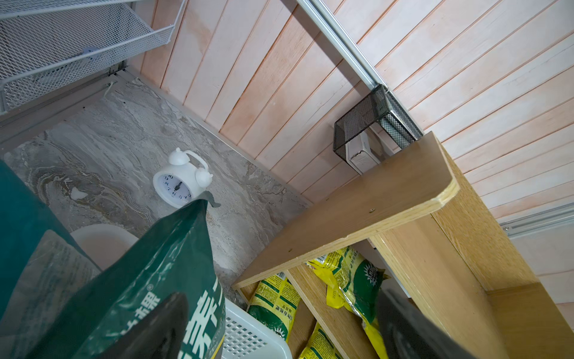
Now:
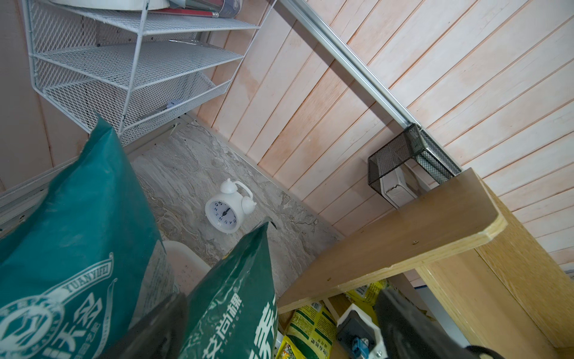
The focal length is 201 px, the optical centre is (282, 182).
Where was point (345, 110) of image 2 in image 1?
[311, 68]
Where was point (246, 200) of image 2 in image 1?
[200, 172]
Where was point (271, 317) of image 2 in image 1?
[210, 305]
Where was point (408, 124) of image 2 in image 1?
[375, 85]
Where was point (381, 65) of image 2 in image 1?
[349, 14]
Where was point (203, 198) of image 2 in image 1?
[151, 172]
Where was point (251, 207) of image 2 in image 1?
[207, 180]
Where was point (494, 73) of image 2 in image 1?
[462, 29]
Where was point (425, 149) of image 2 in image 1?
[389, 112]
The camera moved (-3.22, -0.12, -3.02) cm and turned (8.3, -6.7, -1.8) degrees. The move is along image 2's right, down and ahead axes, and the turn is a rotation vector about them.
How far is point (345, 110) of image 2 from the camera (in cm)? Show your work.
In image 1: (311, 68)
Lens distortion: small, but non-square pixels can throw off triangulation
Estimated depth ≈ 52.1 cm
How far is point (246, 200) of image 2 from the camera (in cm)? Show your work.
In image 1: (200, 172)
Lens distortion: small
Corrected for the turn = (200, 172) rotated by (-8.3, 6.7, 1.8) degrees = (226, 199)
Parallax in x = 226 - 246 = -20 px
Pixels from centre = 226 - 282 = -56 px
Depth = (focal length * move right - pixels from centre * move ahead) / parallax = (201 * (-3.22) - (-56) * (-3.02)) / (-20) = (-647.22 - 169.12) / (-20) = -816.34 / (-20) = 40.8 cm
